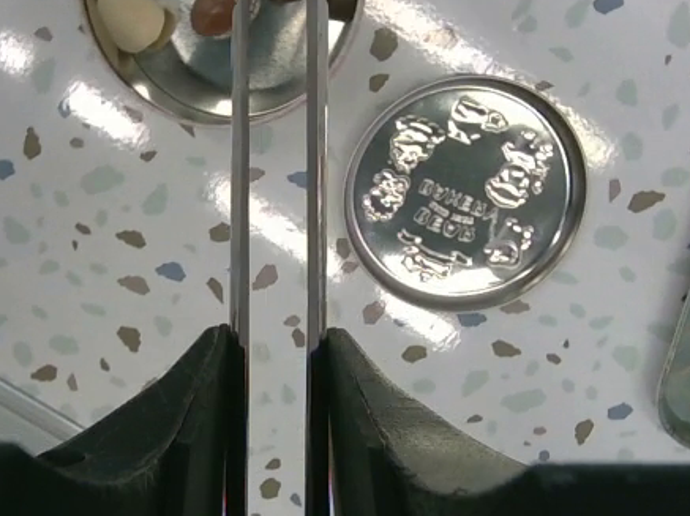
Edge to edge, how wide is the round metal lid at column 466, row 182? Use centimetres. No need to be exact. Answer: 14 centimetres
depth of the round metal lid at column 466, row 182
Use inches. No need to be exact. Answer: 14 inches
